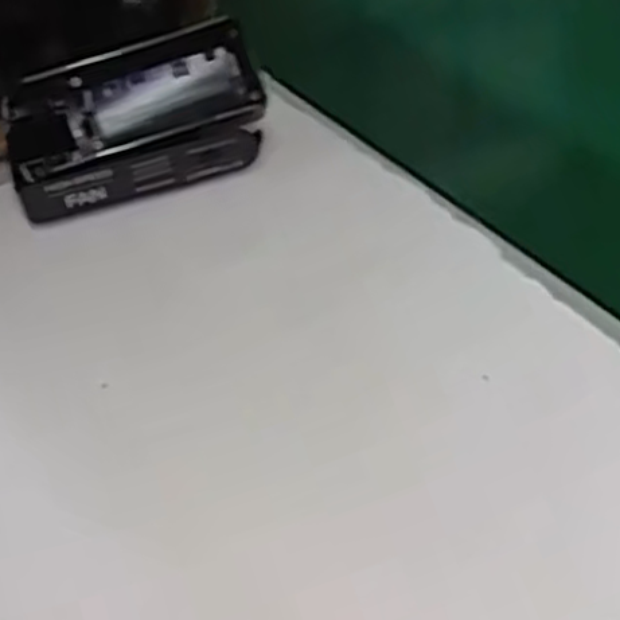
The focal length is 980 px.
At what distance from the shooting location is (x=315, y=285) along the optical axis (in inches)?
16.95

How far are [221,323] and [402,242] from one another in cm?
9.6

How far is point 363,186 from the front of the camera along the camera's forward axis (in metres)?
0.426

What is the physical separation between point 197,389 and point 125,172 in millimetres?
106

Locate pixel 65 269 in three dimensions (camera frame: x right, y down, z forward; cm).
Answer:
(-11.2, -1.8, 44.7)

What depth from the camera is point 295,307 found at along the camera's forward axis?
437 millimetres

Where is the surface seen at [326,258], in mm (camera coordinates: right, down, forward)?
(7, -22, 427)

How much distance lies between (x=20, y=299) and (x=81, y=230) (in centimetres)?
4.2

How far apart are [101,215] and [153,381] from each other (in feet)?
0.265

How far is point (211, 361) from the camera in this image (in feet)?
1.488

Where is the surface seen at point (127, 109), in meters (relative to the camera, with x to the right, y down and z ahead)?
(-0.081, -0.089, 0.429)

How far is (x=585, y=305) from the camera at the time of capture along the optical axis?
1.257 ft

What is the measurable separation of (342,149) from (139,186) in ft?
0.298

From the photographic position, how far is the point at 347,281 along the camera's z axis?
0.421 metres

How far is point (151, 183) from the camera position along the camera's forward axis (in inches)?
16.95

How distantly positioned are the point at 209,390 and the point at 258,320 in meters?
0.042

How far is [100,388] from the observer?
0.452m

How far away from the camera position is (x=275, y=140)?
444mm
